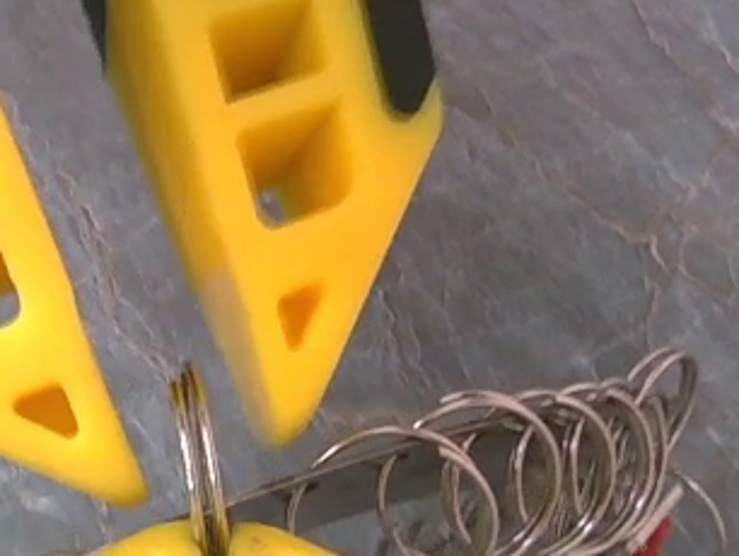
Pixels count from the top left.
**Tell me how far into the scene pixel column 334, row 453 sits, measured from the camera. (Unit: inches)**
9.9

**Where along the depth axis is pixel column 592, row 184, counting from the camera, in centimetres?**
32.8

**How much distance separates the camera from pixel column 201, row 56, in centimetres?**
8.8

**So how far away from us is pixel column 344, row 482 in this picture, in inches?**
10.1

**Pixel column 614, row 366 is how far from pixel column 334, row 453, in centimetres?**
9.0

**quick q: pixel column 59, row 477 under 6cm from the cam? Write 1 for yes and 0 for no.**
0

